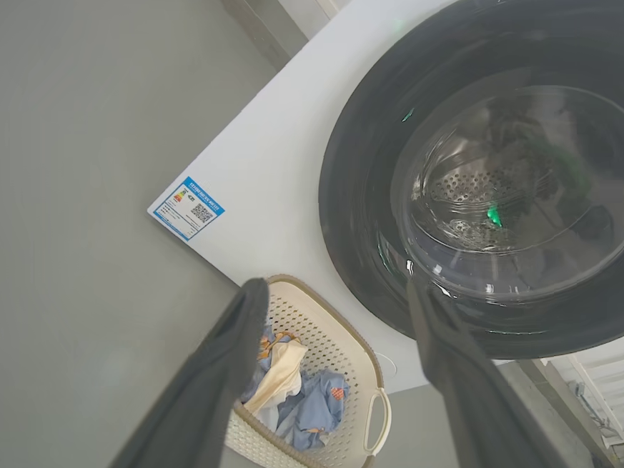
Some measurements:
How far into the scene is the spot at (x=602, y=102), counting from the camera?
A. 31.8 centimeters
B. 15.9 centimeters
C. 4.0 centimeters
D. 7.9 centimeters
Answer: A
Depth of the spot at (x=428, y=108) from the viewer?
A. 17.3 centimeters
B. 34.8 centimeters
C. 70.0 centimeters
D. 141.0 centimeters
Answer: B
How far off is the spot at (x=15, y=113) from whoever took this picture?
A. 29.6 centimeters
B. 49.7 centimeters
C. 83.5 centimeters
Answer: B
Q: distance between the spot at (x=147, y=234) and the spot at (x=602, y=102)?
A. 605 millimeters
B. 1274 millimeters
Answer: A
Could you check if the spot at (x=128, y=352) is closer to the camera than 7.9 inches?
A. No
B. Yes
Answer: A
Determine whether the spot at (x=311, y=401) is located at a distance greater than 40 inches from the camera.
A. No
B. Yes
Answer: A
